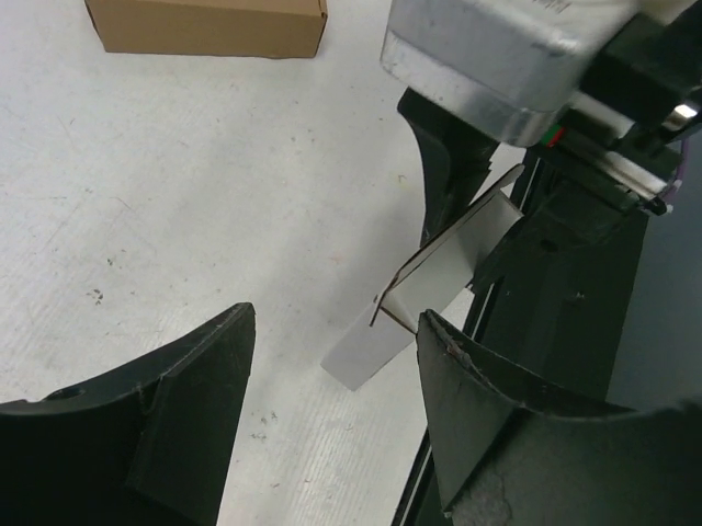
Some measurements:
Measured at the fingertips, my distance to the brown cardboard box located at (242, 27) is 31 cm.
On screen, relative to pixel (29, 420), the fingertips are higher.
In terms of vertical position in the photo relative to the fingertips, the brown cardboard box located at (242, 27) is further up.
